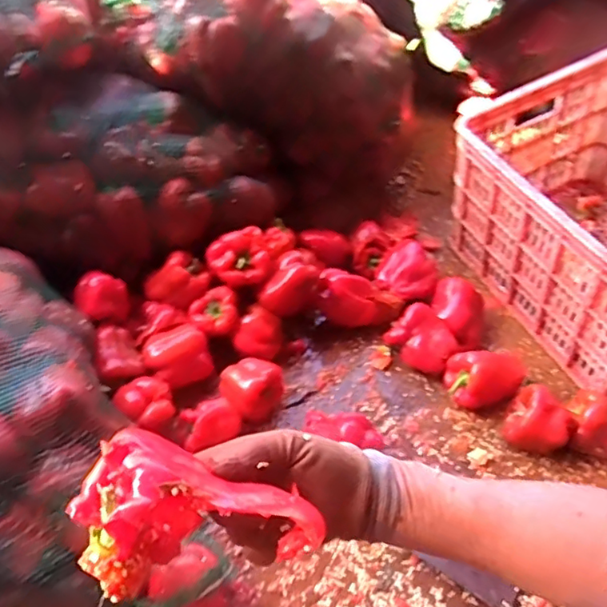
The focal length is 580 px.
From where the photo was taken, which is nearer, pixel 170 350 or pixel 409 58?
pixel 170 350

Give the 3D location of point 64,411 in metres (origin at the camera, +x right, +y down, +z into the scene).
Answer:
(-0.283, 0.128, 0.657)

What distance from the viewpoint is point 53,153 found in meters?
0.870

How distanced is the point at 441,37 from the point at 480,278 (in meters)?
0.631

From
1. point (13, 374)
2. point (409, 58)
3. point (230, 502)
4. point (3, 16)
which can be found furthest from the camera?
point (409, 58)

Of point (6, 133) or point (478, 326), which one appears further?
point (478, 326)

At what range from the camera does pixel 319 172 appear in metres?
1.161

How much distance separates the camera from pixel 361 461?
398 millimetres

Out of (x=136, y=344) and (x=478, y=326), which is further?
(x=478, y=326)

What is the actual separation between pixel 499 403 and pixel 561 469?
12.9 cm

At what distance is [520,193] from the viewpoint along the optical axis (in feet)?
3.140

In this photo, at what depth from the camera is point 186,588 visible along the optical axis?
61.8cm

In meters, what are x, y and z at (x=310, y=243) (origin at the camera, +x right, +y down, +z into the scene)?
(0.011, -0.108, 1.096)

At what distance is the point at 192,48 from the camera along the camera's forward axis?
913mm

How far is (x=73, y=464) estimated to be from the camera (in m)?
0.634

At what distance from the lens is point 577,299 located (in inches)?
37.40

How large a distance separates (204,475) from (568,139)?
1167 mm

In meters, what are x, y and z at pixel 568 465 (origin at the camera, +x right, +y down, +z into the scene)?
(0.399, 0.248, 0.906)

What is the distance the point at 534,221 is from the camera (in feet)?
3.125

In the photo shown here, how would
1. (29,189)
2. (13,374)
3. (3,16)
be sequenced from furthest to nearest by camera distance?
(29,189), (3,16), (13,374)

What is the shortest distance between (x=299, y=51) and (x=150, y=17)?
0.790 feet

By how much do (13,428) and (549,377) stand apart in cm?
84.7

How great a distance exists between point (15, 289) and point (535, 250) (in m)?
0.799
